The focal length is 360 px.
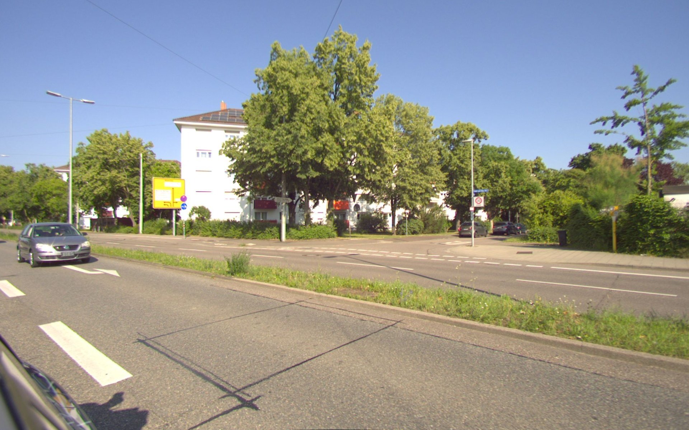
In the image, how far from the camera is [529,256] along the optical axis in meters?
15.1

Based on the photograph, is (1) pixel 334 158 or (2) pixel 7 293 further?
(1) pixel 334 158

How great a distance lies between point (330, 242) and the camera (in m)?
25.6

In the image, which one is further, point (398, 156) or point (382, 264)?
point (398, 156)

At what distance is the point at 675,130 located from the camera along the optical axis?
77.6ft

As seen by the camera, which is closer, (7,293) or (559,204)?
(7,293)

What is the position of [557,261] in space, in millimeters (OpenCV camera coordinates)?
(8171, 1754, 13416)

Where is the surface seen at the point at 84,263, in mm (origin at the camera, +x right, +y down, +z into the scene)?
(-8929, 1704, 12557)

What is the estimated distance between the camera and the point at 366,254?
16277 millimetres

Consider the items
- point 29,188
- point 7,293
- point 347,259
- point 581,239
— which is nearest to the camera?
point 7,293

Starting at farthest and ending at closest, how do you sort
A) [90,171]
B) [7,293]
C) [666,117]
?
[90,171]
[666,117]
[7,293]

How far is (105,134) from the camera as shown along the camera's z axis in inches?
1893

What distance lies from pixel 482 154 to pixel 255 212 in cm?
3398

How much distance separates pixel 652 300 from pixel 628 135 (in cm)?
2445

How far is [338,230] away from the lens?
30.5 metres

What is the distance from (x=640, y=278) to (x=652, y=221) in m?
6.19

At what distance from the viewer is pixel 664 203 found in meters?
13.5

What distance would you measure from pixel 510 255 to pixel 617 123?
61.2 ft

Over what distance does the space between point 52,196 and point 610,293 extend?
284 feet

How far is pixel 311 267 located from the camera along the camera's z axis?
445 inches

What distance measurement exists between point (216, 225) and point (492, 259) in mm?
25253

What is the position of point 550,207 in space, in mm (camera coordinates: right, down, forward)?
(15885, -479, 26899)

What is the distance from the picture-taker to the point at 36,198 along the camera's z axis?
65.8 meters
